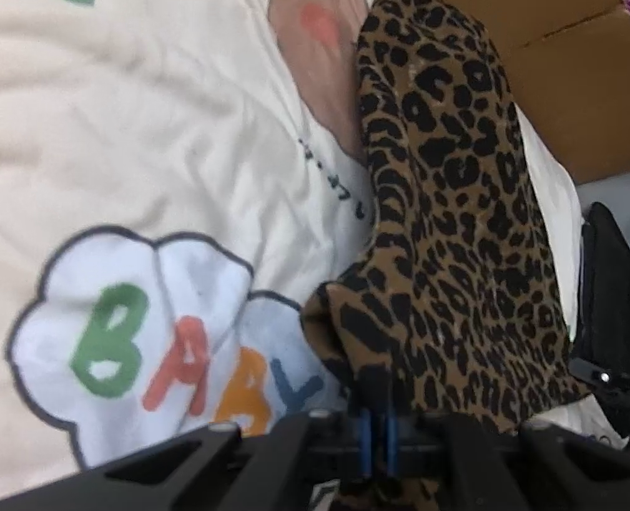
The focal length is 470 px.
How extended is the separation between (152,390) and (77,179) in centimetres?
8.9

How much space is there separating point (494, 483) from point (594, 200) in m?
0.702

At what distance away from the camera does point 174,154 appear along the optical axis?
0.199 m

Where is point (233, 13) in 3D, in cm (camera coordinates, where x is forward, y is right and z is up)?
(25.2, -5.3, 14.8)

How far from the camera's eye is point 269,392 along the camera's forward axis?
0.192 m

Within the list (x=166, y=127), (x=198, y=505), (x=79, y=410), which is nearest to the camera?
(x=198, y=505)

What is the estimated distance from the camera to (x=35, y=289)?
0.479ft

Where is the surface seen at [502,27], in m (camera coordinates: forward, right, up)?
(0.490, 0.224, 0.290)

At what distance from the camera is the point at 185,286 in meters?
0.181

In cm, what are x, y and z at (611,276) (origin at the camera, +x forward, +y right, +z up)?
(55.0, 41.4, -2.5)

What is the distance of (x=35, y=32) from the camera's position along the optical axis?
0.173 m

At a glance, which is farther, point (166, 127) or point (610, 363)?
point (610, 363)

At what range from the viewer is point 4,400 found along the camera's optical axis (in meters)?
0.131

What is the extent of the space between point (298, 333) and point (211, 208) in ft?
0.234

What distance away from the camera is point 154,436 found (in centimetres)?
15.3

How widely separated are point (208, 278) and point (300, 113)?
12.1cm

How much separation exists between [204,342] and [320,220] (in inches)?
4.00

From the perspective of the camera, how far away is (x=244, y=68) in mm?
240

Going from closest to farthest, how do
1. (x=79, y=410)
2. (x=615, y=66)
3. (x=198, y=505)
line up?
(x=198, y=505) < (x=79, y=410) < (x=615, y=66)

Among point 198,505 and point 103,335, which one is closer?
point 198,505

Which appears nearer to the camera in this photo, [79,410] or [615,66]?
[79,410]

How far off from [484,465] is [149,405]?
12.7 cm

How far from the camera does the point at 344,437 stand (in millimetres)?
97
